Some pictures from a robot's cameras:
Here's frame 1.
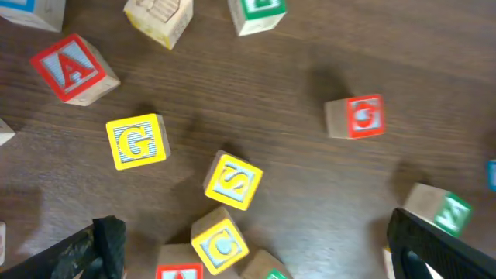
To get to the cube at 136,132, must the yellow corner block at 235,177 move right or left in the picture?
Left.
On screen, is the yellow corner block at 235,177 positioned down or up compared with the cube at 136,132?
Down.
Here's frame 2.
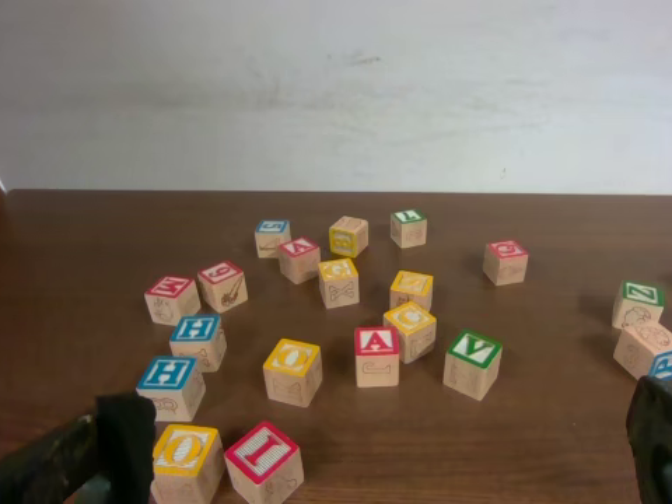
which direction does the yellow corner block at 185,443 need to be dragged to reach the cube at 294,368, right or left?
Right.
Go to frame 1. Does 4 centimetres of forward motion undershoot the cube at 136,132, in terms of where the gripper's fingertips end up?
Yes.
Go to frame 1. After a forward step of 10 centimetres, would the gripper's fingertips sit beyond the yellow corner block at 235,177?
Yes.
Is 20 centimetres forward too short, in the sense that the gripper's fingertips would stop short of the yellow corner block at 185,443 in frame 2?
No.
